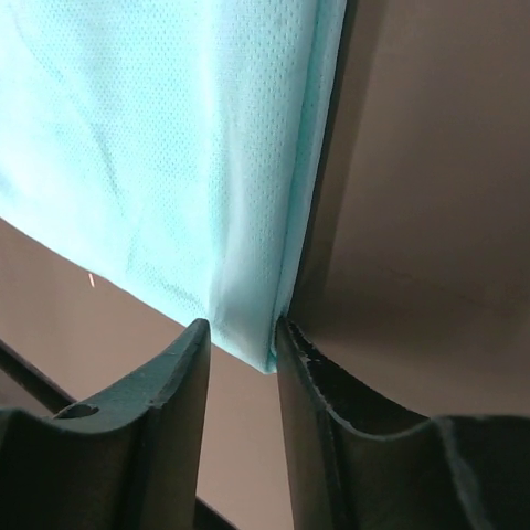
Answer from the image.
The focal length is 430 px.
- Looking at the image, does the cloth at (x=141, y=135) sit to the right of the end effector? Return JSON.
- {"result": false}
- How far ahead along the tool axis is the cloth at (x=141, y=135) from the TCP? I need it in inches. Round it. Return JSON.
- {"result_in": 2}
